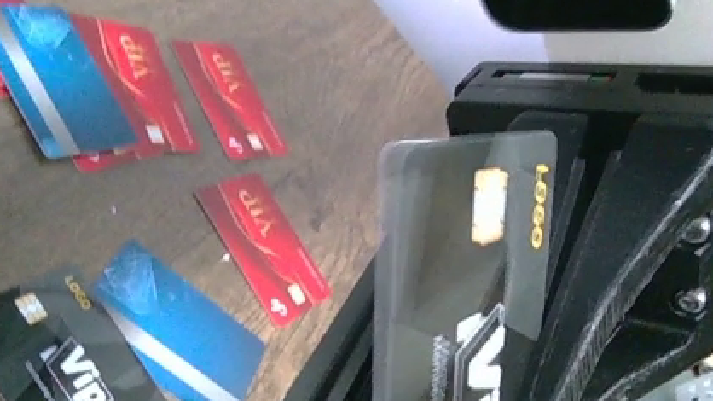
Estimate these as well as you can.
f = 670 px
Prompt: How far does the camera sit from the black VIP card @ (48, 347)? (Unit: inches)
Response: About 10.1 inches.

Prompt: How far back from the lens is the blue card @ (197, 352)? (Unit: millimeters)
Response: About 305 millimeters.

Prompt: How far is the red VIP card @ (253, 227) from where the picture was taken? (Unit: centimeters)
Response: About 37.4 centimeters.

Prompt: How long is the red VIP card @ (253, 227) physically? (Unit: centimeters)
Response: About 8.6 centimeters.

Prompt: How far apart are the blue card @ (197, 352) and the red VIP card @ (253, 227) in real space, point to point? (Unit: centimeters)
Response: About 8.8 centimeters.

